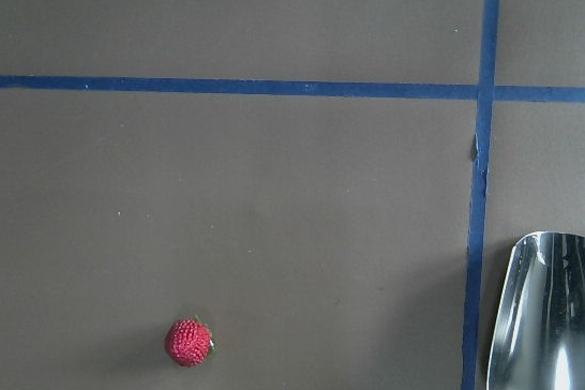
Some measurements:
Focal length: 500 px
Report the depth value at the strawberry. Use meters. A rough figure will do. Leave out the unit.
0.33
the strawberry how wide
Use meters. A rough figure will do. Leave out the unit.
0.03
Looking at this photo, what's the depth of the metal scoop? Use meters. A rough figure will do. Leave out the unit.
0.31
